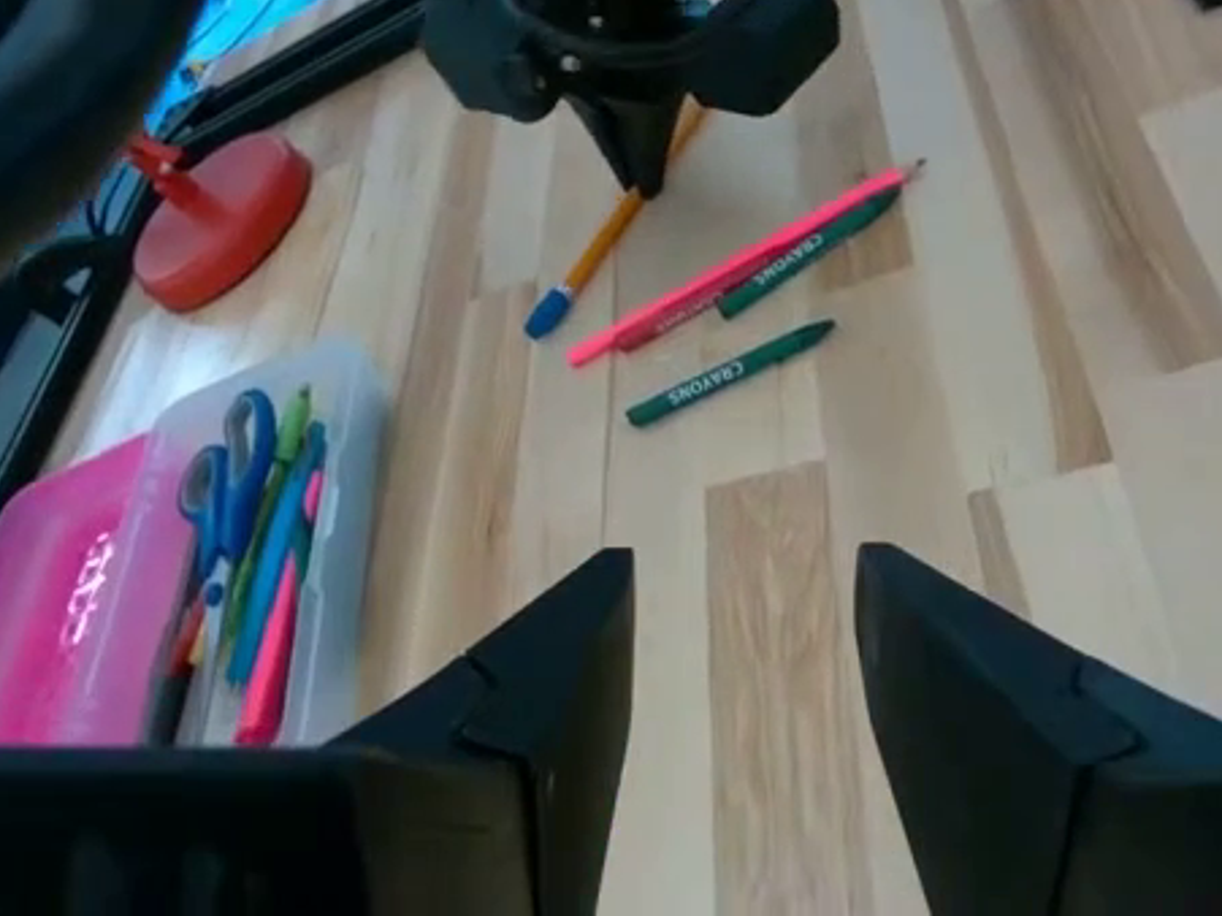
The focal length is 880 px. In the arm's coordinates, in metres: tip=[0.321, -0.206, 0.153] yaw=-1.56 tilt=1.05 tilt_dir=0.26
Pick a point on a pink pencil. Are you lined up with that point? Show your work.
Pink pencil: at (746, 264)
Going straight down, the gripper lands at: (962, 850)
Offset right in the picture ≈ -0.042 m
Offset up in the picture ≈ 0.228 m
Picture right, in the arm's axes = (cos(yaw), sin(yaw)) = (cos(-1.56), sin(-1.56)) = (0.011, -1.000)
Picture up, in the arm's axes = (-sin(yaw), cos(yaw)) = (1.000, 0.011)
Move = offset right × picture right + offset up × picture up = -0.042 × (0.011, -1.000) + 0.228 × (1.000, 0.011) = (0.228, 0.045) m
Target = tip + move = (0.321, -0.206) + (0.228, 0.045) = (0.549, -0.161) m
Distance to move = √(0.228² + 0.045²) = 0.232 m
Lined up (within 0.02 m)? 0.232 ≥ 0.02, so no
